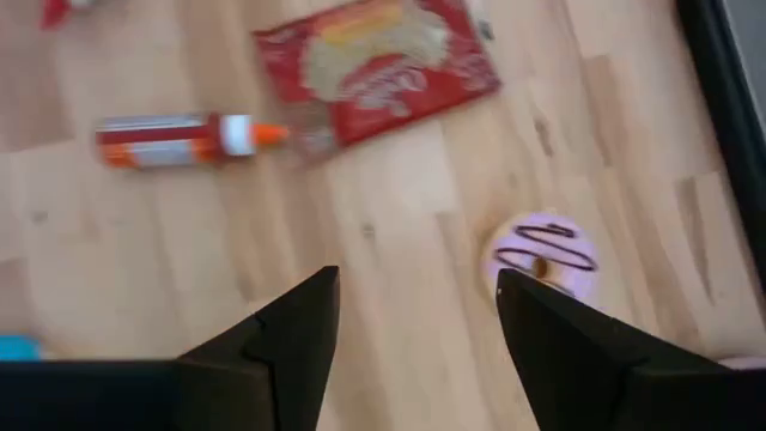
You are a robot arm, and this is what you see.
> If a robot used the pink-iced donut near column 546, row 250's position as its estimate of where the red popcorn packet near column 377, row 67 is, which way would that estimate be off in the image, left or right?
Right
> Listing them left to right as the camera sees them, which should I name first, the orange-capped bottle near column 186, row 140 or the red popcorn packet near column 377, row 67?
The orange-capped bottle
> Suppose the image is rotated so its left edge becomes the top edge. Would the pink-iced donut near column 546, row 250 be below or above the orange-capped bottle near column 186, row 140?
Below
